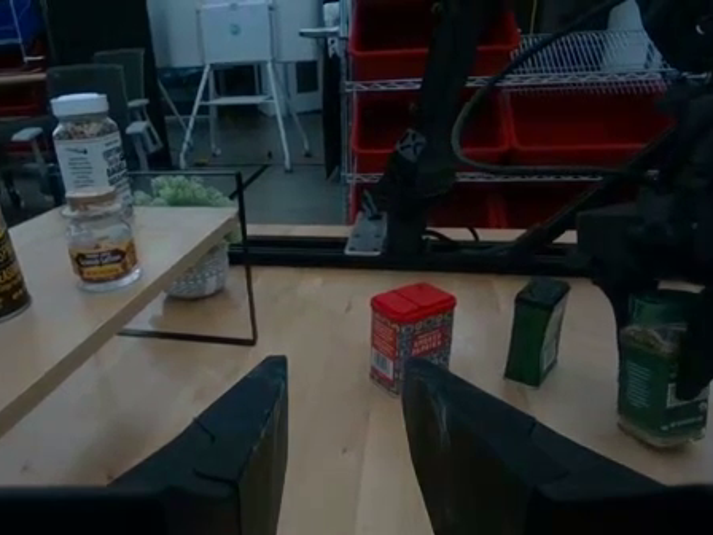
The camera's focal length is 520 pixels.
Prompt: How long is the dark green tin physically?
Response: roughly 9.5 cm

